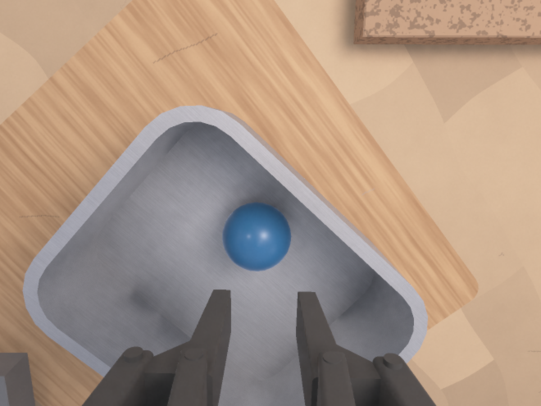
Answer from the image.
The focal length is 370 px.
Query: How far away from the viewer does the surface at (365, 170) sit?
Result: 23.1 centimeters
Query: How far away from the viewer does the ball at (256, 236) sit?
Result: 19.5 centimeters
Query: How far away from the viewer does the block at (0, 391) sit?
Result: 22.9 centimeters
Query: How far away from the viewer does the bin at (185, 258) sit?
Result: 23.7 centimeters
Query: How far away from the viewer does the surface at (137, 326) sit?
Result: 21.8 centimeters
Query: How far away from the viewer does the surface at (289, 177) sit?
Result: 16.3 centimeters
